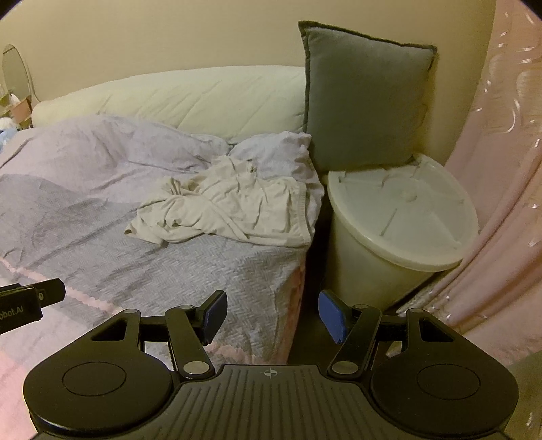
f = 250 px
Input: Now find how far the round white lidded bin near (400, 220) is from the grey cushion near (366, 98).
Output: 0.314 metres
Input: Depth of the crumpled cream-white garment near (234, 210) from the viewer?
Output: 0.566 metres
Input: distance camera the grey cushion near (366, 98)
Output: 0.536 metres
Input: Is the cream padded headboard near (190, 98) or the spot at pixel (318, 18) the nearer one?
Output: the spot at pixel (318, 18)
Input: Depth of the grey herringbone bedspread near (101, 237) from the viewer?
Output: 0.559 metres
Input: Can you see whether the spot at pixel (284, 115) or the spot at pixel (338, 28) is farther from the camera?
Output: the spot at pixel (284, 115)
